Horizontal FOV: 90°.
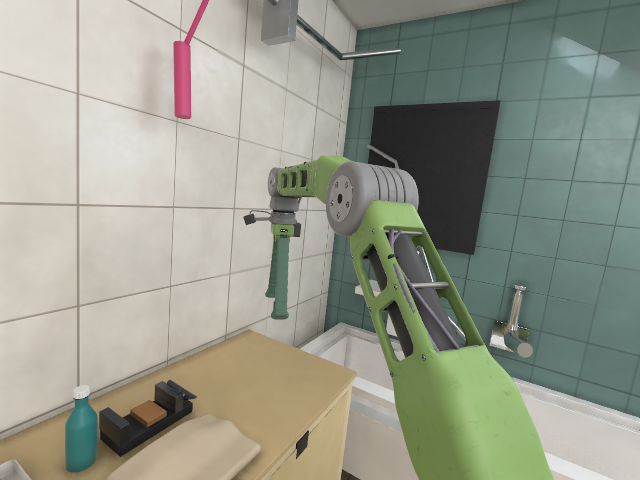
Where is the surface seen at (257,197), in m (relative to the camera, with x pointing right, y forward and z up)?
(-0.302, 1.537, 0.205)

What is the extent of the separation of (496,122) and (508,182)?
1.089 feet

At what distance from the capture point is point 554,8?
1.591m

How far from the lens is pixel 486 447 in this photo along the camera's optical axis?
0.259 metres

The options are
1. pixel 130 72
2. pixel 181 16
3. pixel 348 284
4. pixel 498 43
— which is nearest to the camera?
pixel 130 72

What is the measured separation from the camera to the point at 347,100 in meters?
2.153

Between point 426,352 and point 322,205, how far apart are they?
1813 mm

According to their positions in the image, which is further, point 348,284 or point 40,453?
point 348,284

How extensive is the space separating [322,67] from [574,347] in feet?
6.662

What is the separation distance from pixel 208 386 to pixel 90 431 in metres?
0.410

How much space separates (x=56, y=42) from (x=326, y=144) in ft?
4.597

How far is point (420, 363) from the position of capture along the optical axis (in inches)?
12.35

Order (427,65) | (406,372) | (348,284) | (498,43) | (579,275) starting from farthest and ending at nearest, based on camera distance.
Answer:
(348,284) > (427,65) > (498,43) > (579,275) > (406,372)

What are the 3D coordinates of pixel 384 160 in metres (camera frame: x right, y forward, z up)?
(0.417, 2.057, 0.513)

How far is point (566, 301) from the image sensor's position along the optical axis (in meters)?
1.647

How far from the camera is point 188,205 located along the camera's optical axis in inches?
47.71

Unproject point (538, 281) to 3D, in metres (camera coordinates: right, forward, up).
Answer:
(1.168, 1.702, -0.222)

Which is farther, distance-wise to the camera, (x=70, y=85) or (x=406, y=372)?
(x=70, y=85)

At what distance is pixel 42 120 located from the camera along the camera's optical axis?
804 millimetres

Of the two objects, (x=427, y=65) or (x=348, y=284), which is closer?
(x=427, y=65)

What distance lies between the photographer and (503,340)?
178.7 centimetres

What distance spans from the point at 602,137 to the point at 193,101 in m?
1.858

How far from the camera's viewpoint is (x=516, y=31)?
1676mm
